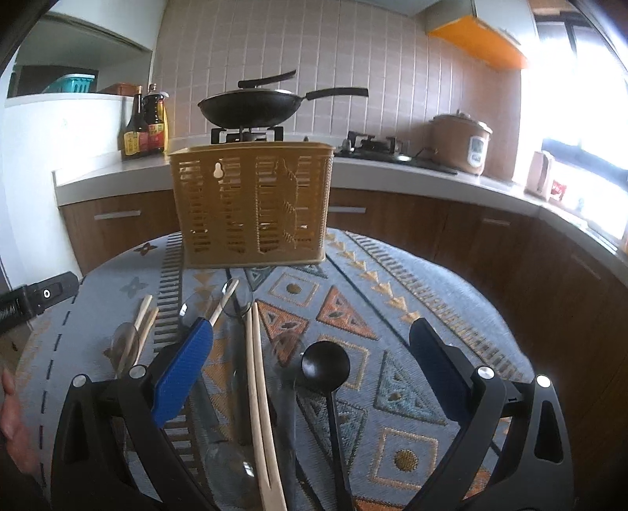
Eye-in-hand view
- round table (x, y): <450, 283>
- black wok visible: yes
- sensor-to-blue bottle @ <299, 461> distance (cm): blue bottle not found
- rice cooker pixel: <461, 144>
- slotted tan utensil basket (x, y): <251, 204>
